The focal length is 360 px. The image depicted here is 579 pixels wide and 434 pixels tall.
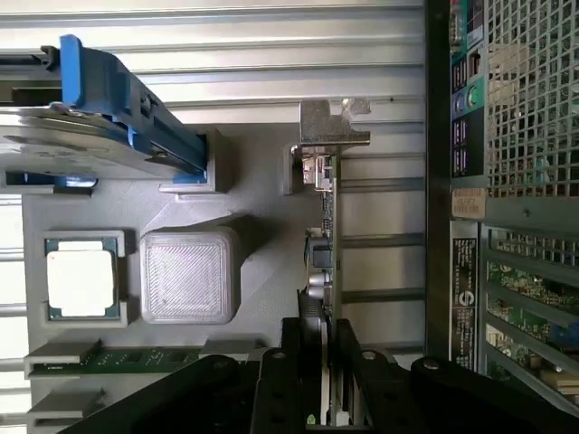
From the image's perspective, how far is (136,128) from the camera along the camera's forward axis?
109 millimetres

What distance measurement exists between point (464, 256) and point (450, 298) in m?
0.03

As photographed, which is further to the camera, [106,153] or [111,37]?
[111,37]

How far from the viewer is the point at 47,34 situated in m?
0.24

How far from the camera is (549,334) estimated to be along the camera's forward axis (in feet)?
0.77

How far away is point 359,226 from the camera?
0.25 meters

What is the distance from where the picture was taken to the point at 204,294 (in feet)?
0.34

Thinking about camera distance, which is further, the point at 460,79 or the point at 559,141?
the point at 460,79

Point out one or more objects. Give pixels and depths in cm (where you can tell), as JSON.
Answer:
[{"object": "gpu", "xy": [325, 226]}, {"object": "memory stick", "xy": [118, 360], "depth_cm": 23.0}, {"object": "square silver CPU chip", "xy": [82, 275], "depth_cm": 22.6}]

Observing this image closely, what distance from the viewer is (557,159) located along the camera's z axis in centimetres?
14.1

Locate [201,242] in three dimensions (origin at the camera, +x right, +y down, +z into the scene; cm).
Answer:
(-2.6, 0.6, 10.4)

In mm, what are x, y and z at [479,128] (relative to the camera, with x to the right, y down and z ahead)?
(107, -52, 198)

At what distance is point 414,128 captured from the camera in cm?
24.8

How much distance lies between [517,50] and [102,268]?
25.9cm

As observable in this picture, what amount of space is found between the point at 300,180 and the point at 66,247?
157 millimetres

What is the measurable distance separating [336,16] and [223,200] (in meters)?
0.15

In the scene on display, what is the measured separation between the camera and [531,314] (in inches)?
9.19

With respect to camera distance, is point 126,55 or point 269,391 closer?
point 269,391
